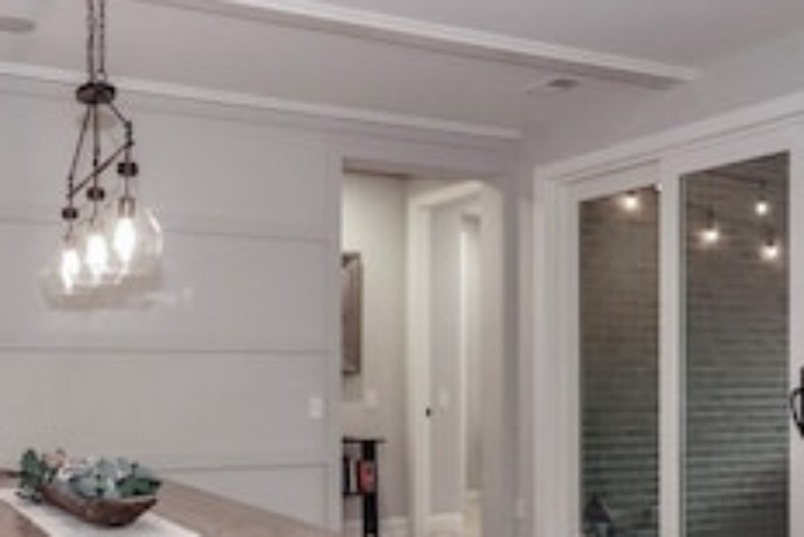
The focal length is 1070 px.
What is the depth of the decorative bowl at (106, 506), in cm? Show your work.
Edge pixels: (39, 494), (156, 506)
Physical span ≈ 32.6 cm
Span in pixels = sqrt((156 - 39)^2 + (506 - 494)^2) = 118 px
Depth = focal length * physical span / span in pixels = 1070 * 32.6 / 118 = 295.6 cm
